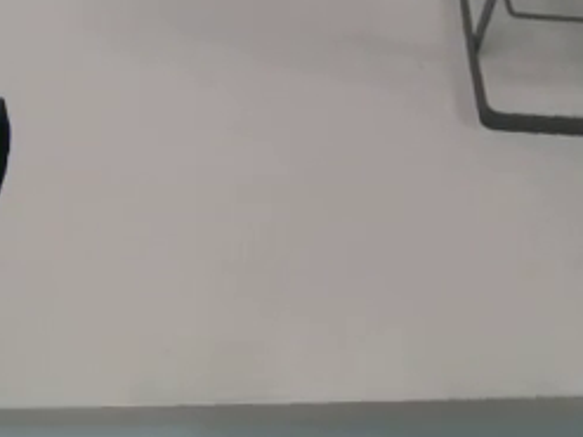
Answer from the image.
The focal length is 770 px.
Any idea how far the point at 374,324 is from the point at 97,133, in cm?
16.0 centimetres or so.
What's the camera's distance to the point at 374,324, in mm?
It's roughly 310 millimetres from the lens.
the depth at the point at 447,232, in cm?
I'd say 33.8 centimetres.
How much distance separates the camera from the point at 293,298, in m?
It's 0.315 metres away.
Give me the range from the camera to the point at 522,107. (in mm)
Roughly 385 millimetres from the viewpoint.
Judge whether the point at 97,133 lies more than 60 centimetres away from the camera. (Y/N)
N
